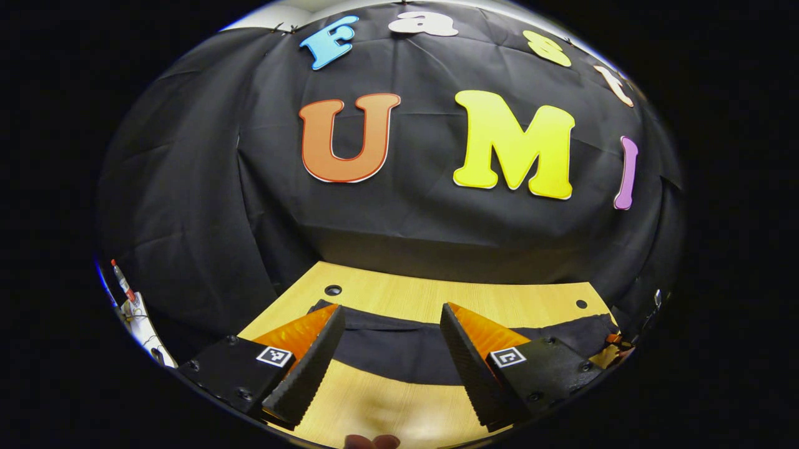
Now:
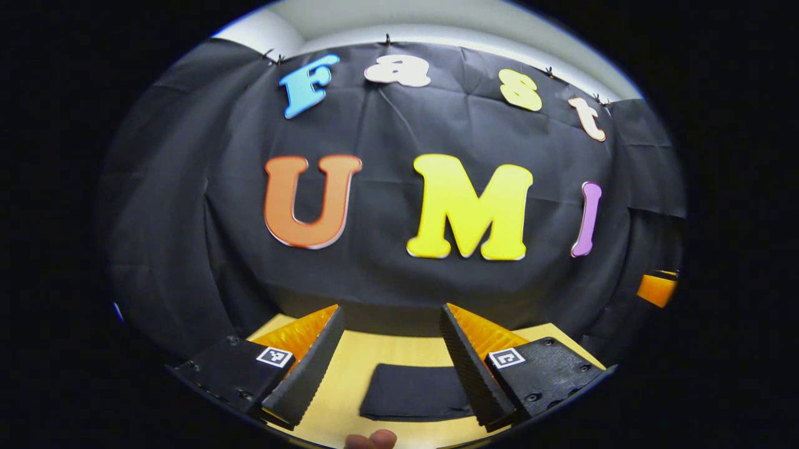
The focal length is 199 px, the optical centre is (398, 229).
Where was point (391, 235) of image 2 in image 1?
[436, 165]
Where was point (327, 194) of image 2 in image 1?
[367, 129]
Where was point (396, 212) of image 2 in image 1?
[441, 142]
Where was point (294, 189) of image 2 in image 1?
[331, 129]
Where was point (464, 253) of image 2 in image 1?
[512, 186]
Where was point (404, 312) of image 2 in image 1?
[449, 249]
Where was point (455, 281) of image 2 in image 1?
[502, 216]
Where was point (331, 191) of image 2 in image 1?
[370, 125]
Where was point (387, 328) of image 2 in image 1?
[430, 268]
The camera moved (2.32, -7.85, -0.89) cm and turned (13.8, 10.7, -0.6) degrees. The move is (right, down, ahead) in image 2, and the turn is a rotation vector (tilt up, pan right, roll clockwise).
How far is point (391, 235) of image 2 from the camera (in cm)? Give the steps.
Match in image 1: (436, 165)
Lens distortion: too large to triangulate
Estimated depth ≈ 50.9 cm
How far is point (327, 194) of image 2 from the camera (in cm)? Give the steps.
Match in image 1: (367, 129)
Lens distortion: too large to triangulate
Estimated depth ≈ 50.5 cm
